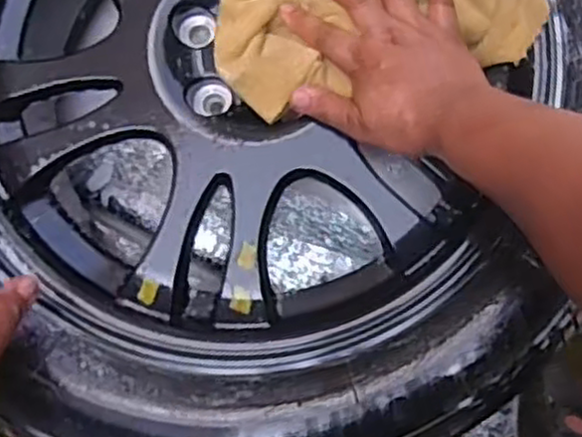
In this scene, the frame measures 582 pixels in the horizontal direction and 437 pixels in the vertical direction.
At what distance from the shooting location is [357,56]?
54.5 centimetres

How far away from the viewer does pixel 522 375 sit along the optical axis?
21.51 inches

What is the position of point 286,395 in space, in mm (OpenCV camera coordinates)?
(-1, 121, 539)

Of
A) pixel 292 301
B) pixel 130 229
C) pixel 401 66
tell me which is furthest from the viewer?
pixel 130 229

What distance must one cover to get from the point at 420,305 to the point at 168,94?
0.862ft

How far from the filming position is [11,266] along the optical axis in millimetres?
576

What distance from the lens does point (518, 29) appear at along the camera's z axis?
0.567 meters

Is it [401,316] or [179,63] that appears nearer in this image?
[401,316]

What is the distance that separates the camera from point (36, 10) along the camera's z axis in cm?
64.3

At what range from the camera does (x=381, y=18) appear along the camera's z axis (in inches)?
21.84

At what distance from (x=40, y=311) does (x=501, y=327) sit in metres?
0.333

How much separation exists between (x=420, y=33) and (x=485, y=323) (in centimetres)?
22.2

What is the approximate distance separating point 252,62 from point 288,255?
0.241 metres

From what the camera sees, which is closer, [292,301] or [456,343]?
[456,343]

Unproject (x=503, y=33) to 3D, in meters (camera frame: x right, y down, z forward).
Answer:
(0.176, -0.152, 0.572)

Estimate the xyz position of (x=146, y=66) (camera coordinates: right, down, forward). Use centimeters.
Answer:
(-11.7, -12.7, 60.6)

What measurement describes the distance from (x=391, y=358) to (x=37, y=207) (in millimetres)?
300

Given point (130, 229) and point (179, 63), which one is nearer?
point (179, 63)

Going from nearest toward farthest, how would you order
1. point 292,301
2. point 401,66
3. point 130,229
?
point 401,66 < point 292,301 < point 130,229

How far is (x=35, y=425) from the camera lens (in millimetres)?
553

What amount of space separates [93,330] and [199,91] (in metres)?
0.201

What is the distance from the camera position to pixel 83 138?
0.586 m

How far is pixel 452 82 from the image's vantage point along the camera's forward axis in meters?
0.517
